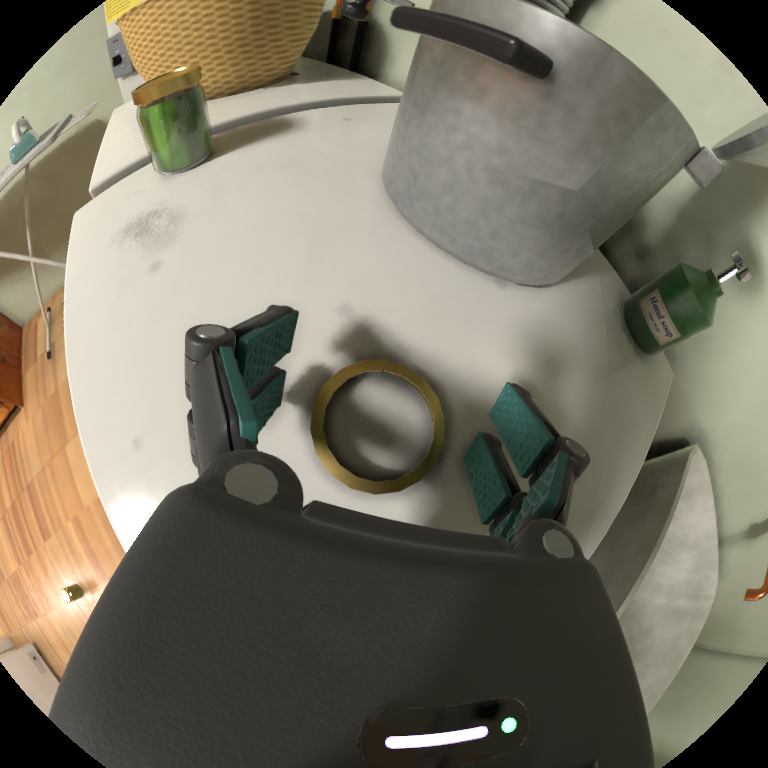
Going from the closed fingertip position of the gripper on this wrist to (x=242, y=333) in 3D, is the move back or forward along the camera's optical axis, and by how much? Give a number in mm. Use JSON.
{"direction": "back", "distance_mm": 46}

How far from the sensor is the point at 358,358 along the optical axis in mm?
167

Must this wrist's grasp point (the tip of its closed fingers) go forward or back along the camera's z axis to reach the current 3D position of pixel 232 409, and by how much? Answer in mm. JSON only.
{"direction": "back", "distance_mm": 79}

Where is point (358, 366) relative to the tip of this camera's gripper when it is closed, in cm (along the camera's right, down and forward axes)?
(-1.6, -1.6, 2.1)

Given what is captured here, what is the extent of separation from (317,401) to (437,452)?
0.221ft

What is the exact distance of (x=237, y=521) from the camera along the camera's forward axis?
0.029 m

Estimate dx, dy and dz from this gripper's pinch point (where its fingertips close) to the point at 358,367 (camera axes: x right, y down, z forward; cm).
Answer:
(-1.6, -1.6, 2.1)

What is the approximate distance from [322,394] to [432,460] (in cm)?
6.6

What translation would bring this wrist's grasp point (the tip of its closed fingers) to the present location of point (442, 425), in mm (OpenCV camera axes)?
(29, 15, 21)

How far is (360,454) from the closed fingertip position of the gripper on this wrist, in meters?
0.041

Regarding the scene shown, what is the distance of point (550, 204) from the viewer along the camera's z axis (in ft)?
0.417

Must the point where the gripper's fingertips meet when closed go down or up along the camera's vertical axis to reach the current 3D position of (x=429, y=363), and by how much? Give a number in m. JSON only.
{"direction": "up", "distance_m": 0.020}

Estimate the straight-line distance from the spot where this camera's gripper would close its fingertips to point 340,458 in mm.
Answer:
46

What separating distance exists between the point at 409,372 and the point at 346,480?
66 millimetres

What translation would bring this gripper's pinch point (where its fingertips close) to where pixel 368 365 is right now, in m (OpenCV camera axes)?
(-0.011, -0.017, 0.022)

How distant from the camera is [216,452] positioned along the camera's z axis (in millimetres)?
45

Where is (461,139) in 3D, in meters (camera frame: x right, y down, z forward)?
(0.045, -0.142, 0.119)

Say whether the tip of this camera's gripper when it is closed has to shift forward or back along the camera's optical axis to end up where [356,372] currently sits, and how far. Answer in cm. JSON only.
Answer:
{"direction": "forward", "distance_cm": 1.9}

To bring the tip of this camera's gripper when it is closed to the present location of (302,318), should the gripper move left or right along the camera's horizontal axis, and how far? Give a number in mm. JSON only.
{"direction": "left", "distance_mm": 53}

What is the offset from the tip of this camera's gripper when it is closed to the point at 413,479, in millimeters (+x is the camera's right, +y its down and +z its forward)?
(12, 41, 10)
